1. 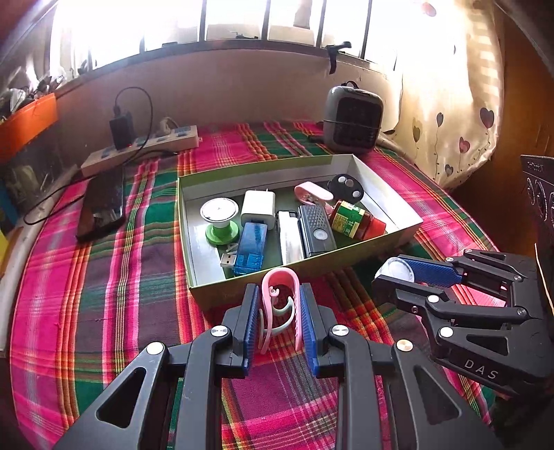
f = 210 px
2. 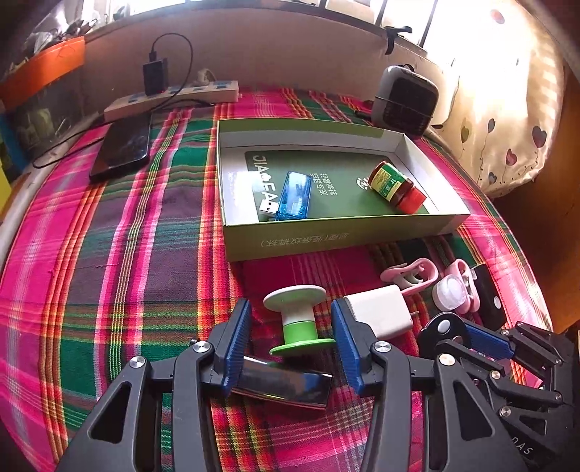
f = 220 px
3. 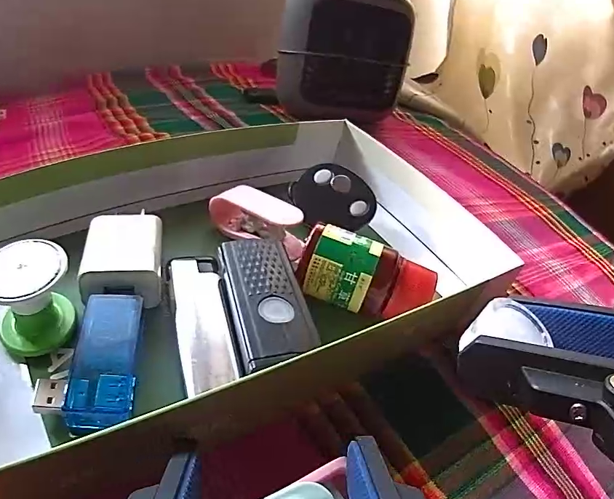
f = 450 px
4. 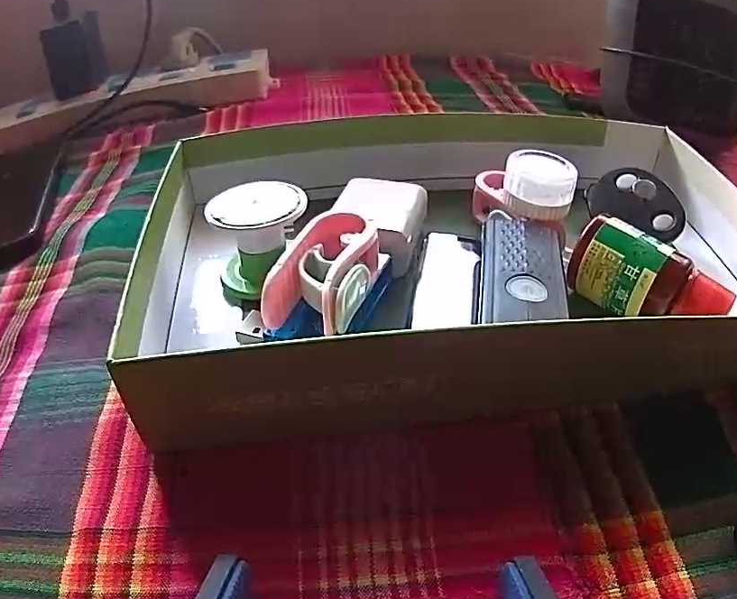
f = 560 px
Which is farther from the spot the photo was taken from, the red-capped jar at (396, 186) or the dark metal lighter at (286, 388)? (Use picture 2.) red-capped jar
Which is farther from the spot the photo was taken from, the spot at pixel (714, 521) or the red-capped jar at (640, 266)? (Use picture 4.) red-capped jar at (640, 266)
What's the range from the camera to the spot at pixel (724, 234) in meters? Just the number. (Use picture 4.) 0.220
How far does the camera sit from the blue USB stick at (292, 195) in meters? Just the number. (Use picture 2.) 0.164
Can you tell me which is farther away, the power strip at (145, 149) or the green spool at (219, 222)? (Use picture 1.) power strip
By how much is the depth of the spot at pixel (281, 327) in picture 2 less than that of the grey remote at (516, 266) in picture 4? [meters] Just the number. 0.045
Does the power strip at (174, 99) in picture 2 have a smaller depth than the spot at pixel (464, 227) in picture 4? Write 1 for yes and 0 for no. 0
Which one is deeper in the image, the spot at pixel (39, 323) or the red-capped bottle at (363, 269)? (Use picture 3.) red-capped bottle at (363, 269)
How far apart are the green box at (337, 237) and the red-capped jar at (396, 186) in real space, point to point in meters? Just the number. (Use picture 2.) 0.091
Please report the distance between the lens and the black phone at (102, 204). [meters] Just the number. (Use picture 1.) 0.214
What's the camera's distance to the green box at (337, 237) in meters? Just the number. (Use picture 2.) 0.148
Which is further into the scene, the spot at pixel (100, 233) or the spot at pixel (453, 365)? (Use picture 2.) spot at pixel (100, 233)
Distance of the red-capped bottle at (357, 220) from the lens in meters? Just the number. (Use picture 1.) 0.196
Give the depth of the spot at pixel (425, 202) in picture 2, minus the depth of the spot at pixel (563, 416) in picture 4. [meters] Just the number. 0.072
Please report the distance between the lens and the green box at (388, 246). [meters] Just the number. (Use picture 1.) 0.199
